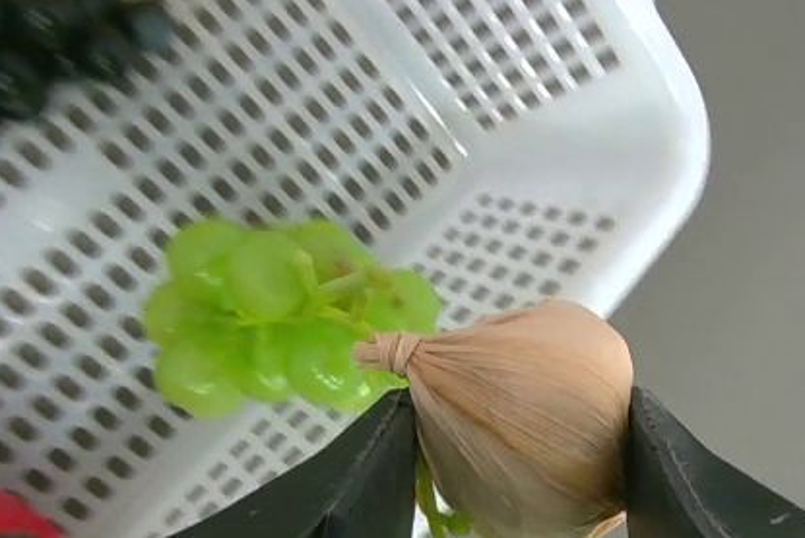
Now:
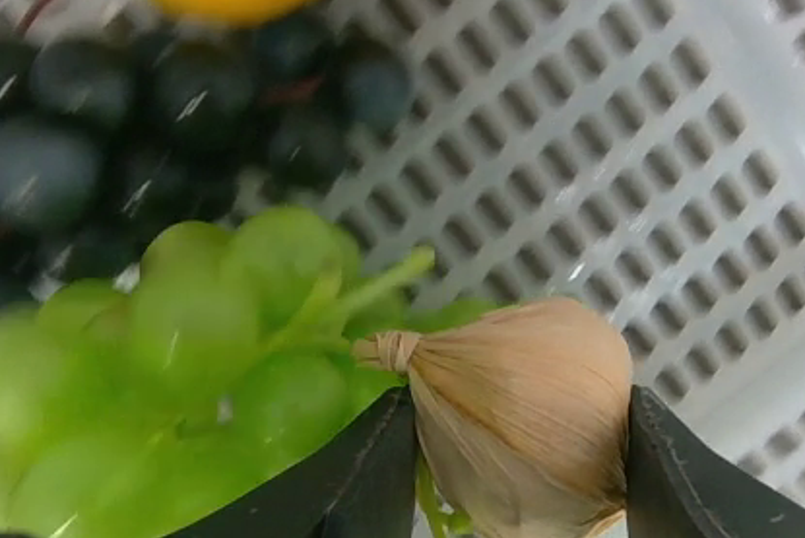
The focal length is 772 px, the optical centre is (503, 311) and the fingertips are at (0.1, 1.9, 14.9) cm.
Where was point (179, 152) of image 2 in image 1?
[33, 59]
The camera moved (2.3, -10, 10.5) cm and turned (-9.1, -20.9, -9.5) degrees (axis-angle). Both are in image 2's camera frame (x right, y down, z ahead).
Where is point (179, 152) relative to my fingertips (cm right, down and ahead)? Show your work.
Match in image 1: (33, 59)
Lens distortion: small
Without the rotation = (33, 59) rotated by (9.1, 20.9, 9.5) degrees = (394, -91)
Parallax in y = -91 − 152 = -243 px
Pixels from centre = -91 − 311 = -402 px
Depth = (focal length × move down − pixels from centre × move ahead) / parallax = (772 × (-10) − (-402) × 10.5) / (-243) = (-7720 − (-4221)) / (-243) = -3499 / (-243) = 14.4 cm
Right of the camera = (x − centre x) × depth / focal length = (179 − 503) × 14.4 / 772 = -6.0 cm
Down from the camera = (y − centre y) × depth / focal length = (152 − 311) × 14.4 / 772 = -3.0 cm
From the fingertips = (right, down, depth) − fingertips = (-6.0, -3.0, 14.4) − (0.1, 1.9, 14.9) = (-6.1, -4.9, -0.5) cm
If I closed now, would that point be between the fingertips? no
